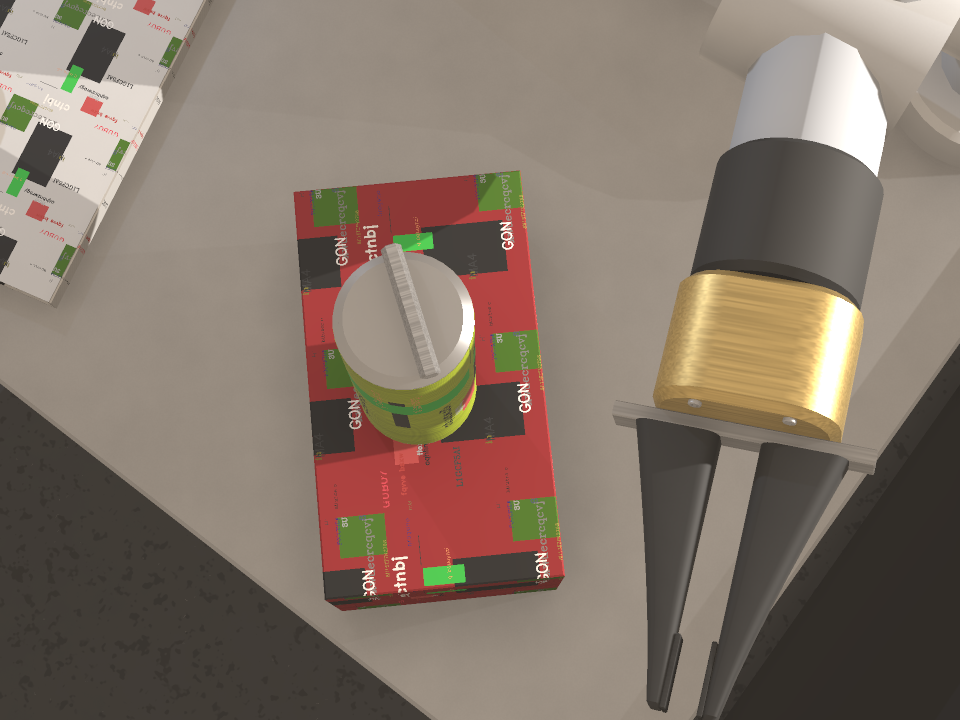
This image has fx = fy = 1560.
Measured from the camera, the spot at x=505, y=337 is 71.4 centimetres away.
Depth-wise, the box at x=463, y=481 exceeds the spot at x=855, y=130 by 11.5 centimetres.
The camera's distance to the can at x=391, y=354 comes out to 57.5 centimetres.
Comparing the spot at x=506, y=97 with the spot at x=476, y=317, the object at greater depth is the spot at x=506, y=97.
